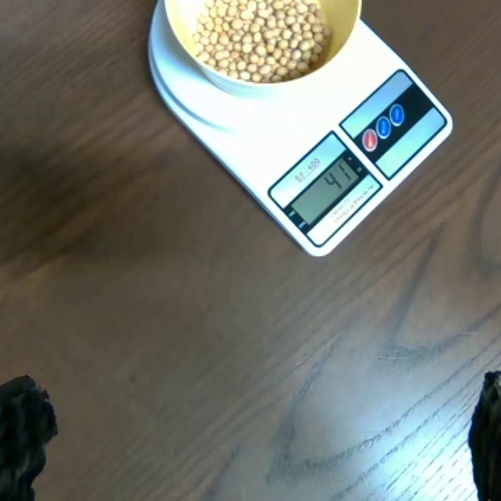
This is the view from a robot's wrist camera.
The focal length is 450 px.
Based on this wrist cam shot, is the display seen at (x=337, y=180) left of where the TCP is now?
no
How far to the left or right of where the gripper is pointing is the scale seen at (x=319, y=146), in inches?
From here, 1.5 in to the right.
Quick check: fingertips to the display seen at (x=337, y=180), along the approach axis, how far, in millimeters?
246 mm.
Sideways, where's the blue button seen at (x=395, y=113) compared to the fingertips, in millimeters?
For the blue button seen at (x=395, y=113): 97 mm to the right.
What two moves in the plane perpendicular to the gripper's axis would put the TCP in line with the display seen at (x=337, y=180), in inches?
In the gripper's own frame, pointing the fingers straight at the display seen at (x=337, y=180) calls for a shift of 2.1 in to the right and 1.0 in down.
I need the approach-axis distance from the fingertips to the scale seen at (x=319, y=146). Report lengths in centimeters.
25.6 cm or so.
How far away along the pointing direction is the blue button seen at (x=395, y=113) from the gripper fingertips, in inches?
Looks like 10.9 in.
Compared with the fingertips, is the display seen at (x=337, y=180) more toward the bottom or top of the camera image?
The display seen at (x=337, y=180) is closer to the top edge than the fingertips.
